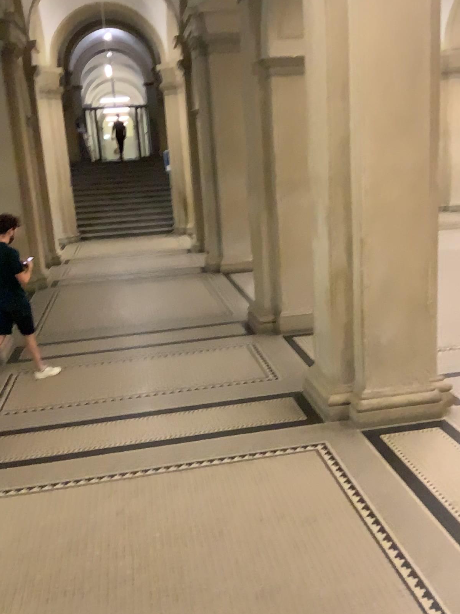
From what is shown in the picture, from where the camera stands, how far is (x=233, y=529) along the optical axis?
3731mm

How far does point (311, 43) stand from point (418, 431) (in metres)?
3.11

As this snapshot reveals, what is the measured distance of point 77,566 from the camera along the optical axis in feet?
11.4

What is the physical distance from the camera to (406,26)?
4.33m

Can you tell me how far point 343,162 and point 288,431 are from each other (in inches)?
85.0

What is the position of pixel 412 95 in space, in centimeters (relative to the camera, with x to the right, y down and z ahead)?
(135, -156, 448)

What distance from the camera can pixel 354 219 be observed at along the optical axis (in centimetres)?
463

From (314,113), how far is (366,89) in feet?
1.51

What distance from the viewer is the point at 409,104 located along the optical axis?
4486 millimetres

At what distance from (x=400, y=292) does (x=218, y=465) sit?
1951 mm

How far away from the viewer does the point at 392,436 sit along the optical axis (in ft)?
15.6

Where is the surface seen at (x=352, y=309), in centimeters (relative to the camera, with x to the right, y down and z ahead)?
(96, 2, 484)

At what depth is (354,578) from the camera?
325 centimetres

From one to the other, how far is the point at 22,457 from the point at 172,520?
60.0 inches

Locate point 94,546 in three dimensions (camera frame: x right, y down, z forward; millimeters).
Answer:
(-797, 1411, 3657)

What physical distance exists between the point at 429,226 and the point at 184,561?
9.89ft

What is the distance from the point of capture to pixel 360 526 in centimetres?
367

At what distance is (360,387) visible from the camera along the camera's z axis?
499cm
